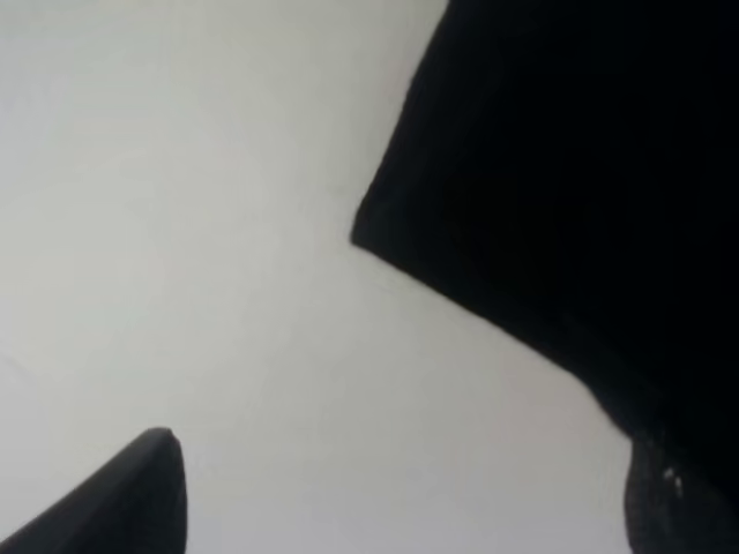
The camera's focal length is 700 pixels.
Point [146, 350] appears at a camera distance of 208 millimetres.
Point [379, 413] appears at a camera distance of 201 millimetres.
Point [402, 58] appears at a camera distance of 157 millimetres.
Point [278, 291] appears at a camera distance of 188 millimetres.
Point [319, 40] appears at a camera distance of 157 millimetres.
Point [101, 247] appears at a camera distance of 193 millimetres.
